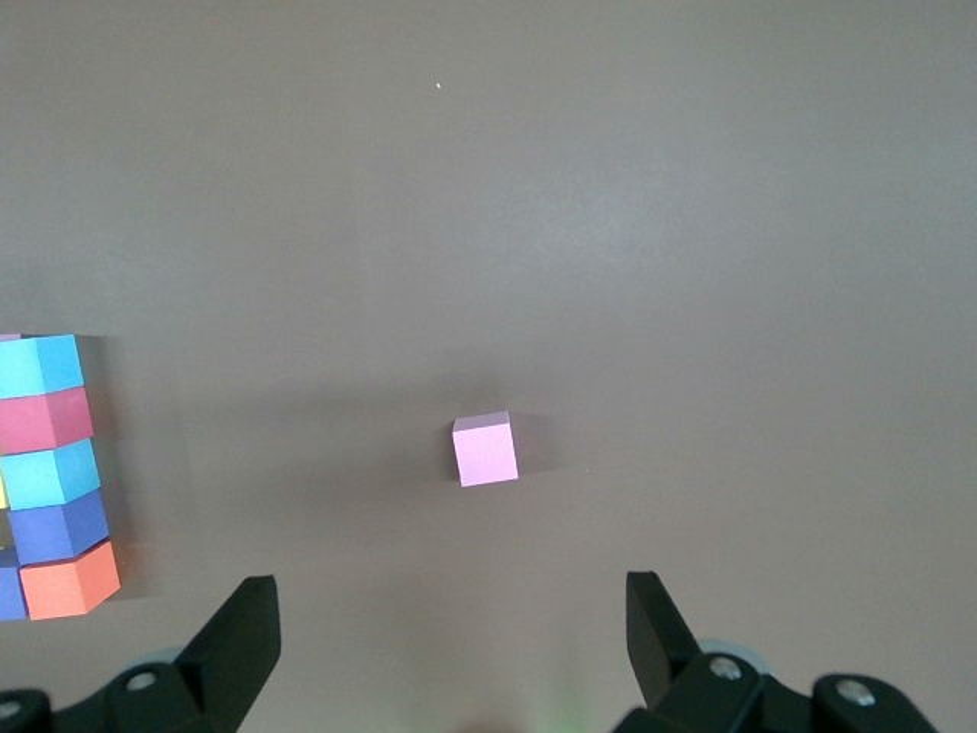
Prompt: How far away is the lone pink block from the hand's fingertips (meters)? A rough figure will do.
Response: about 0.45 meters

